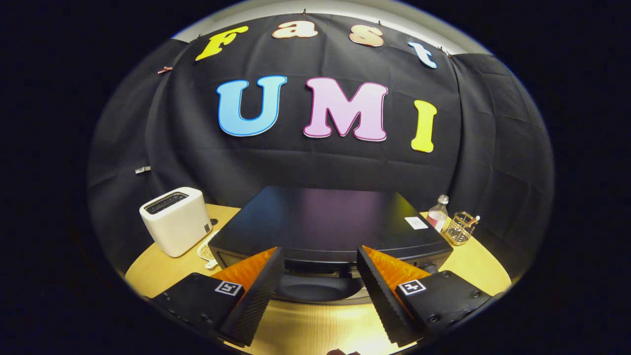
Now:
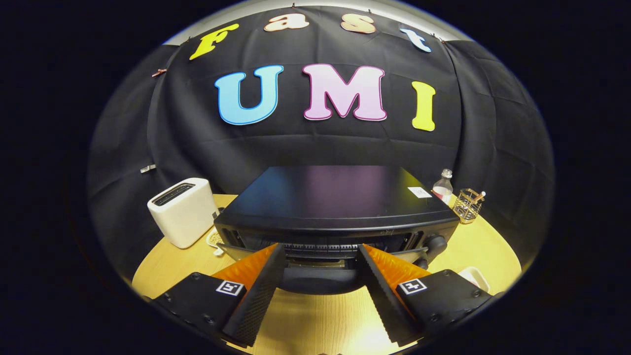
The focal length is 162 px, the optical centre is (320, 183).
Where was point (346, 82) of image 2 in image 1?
[348, 99]
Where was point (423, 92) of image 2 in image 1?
[425, 112]
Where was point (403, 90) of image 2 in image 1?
[405, 110]
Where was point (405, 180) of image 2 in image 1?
[401, 209]
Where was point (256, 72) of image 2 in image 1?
[259, 81]
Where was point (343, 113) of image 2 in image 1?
[343, 132]
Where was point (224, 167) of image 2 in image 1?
[218, 178]
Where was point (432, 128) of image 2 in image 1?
[430, 149]
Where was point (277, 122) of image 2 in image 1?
[276, 136]
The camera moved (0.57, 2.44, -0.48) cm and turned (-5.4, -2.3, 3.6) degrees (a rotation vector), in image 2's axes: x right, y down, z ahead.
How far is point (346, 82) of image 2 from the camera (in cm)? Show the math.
Same point in image 1: (348, 99)
Lens distortion: too large to triangulate
Depth ~ 54.4 cm
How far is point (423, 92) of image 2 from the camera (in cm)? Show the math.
Same point in image 1: (425, 112)
Lens distortion: too large to triangulate
Depth ~ 56.1 cm
